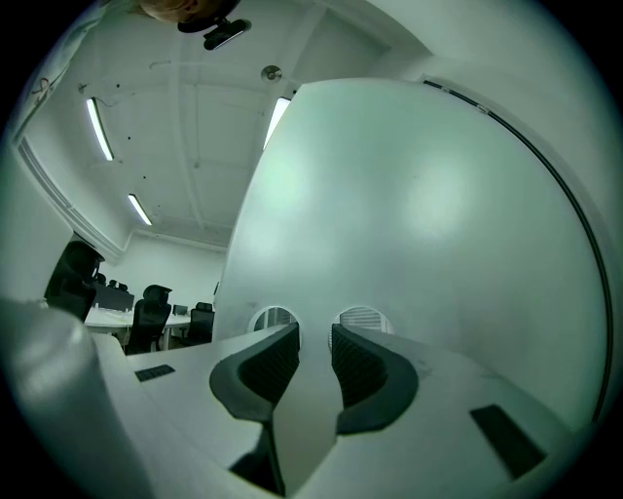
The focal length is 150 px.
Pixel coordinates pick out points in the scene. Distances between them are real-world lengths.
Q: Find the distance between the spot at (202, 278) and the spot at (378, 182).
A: Around 16.2 ft
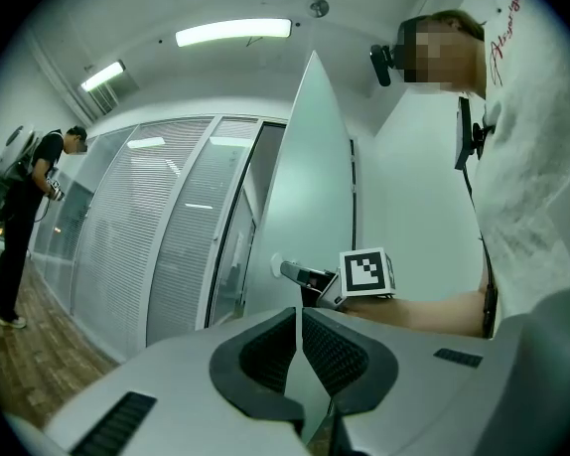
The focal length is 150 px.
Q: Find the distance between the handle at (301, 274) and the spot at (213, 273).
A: Around 2.5 ft
